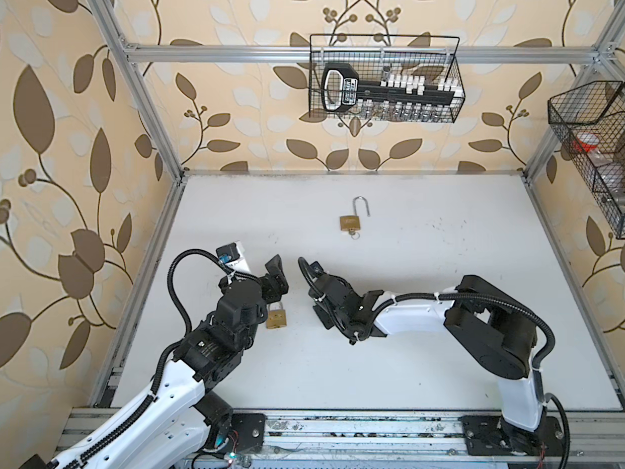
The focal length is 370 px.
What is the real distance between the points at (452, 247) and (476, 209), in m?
0.171
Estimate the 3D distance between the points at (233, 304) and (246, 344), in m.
0.099
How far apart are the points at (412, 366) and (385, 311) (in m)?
0.285
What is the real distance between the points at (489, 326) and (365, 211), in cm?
63.4
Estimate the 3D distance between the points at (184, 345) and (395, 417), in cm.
47.9
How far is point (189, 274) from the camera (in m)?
0.687
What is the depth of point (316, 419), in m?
0.781
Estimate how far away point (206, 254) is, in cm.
66.9
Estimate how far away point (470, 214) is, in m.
1.117
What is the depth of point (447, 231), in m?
1.085
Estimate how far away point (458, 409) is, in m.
0.790
